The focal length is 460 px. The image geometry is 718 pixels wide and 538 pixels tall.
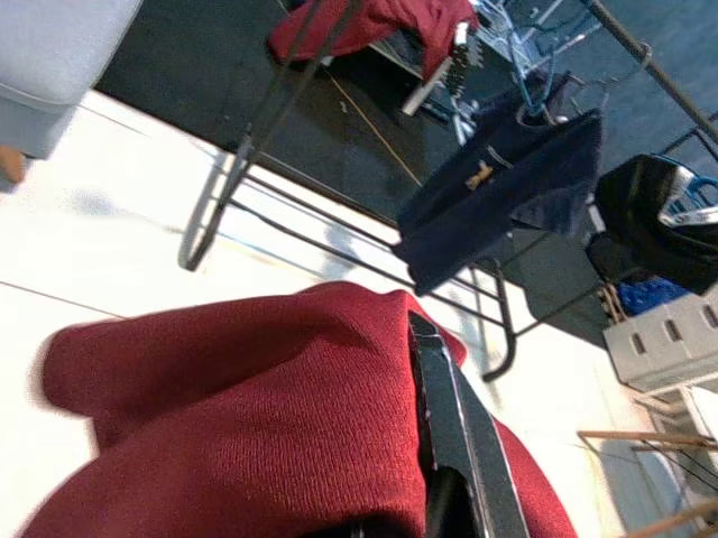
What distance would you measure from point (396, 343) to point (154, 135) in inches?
50.75

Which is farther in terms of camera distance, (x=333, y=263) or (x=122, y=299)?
(x=333, y=263)

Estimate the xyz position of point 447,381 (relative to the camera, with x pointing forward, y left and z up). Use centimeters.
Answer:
(7.7, -1.4, -1.9)

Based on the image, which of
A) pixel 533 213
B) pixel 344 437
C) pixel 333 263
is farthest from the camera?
pixel 333 263

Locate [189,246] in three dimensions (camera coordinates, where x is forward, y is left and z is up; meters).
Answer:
(1.075, 0.414, 0.052)

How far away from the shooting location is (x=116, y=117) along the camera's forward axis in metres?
1.144

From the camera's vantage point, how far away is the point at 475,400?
7.5 cm

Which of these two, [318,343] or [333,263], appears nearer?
[318,343]

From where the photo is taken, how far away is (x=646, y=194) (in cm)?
109.9

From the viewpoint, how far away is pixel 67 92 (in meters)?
0.766

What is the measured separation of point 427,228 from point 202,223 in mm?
558

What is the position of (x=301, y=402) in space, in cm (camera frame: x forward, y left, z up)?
(6.7, 0.9, -2.0)

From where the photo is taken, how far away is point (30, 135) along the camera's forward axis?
2.656 feet

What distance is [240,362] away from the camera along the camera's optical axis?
9.3cm

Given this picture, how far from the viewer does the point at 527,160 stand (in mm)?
888

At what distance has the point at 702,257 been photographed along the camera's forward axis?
101.2 centimetres

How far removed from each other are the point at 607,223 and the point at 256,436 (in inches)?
50.56

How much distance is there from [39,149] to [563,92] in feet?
3.345

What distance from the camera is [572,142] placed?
843 mm

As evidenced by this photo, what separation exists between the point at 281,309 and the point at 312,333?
11 millimetres

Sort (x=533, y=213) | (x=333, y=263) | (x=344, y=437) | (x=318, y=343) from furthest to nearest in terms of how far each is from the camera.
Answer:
(x=333, y=263)
(x=533, y=213)
(x=318, y=343)
(x=344, y=437)

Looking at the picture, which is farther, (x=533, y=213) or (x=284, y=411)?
(x=533, y=213)

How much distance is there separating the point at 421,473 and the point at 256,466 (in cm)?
2.2
